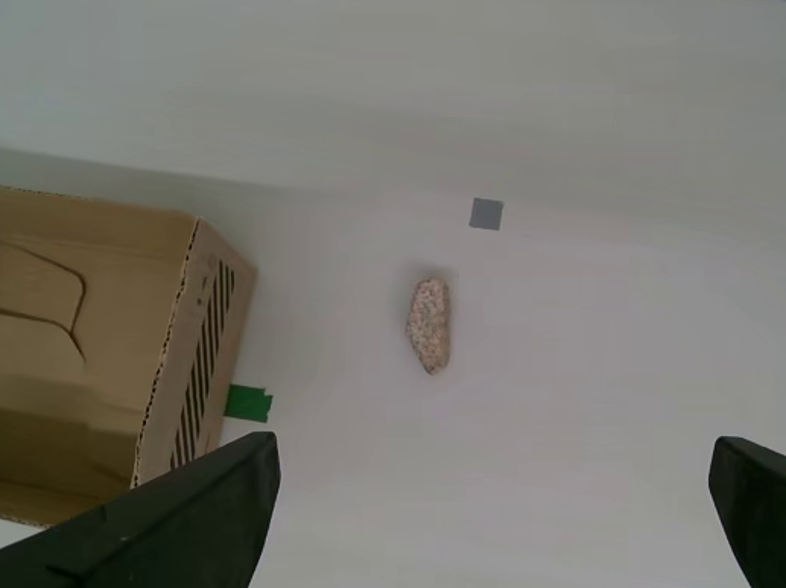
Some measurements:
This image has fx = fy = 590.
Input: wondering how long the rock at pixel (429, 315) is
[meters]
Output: My estimate is 0.071 m.
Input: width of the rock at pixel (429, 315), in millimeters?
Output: Just about 31 mm.
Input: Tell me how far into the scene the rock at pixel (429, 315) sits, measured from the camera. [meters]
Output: It's about 0.448 m away.
